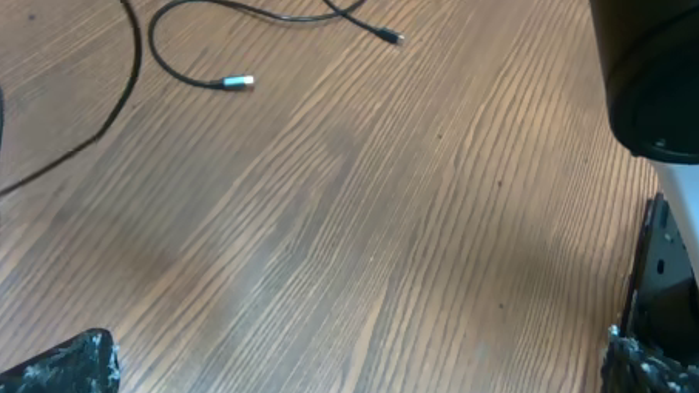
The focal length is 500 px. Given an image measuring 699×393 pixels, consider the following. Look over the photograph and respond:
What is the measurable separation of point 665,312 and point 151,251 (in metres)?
0.401

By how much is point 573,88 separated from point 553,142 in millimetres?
97

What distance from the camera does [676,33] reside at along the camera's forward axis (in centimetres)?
14.5

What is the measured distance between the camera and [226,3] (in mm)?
567

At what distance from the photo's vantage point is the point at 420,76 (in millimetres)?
560

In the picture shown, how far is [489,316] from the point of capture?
0.436 m

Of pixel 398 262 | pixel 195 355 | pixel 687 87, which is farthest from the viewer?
pixel 398 262

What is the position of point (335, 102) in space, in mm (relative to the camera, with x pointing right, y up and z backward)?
(-14, 98, -523)

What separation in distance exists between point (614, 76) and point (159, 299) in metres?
0.358

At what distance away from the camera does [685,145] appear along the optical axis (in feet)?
0.555

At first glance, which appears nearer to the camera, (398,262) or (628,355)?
(628,355)

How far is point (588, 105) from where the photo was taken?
0.581 meters

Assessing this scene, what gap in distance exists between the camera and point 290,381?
386 mm

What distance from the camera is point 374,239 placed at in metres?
0.454

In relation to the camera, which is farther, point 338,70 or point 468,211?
point 338,70

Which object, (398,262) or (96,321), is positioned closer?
(96,321)

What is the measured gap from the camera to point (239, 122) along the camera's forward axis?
1.615 feet

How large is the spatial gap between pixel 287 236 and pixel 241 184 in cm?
6.6

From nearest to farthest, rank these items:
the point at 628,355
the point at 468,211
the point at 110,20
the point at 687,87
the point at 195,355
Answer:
the point at 628,355, the point at 687,87, the point at 195,355, the point at 468,211, the point at 110,20

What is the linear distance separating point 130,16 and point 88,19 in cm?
4.1

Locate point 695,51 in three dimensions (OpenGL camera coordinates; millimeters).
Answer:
(103, 43, -143)

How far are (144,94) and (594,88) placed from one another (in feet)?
1.682

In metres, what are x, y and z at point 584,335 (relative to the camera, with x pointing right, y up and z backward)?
(0.210, -0.124, -0.440)
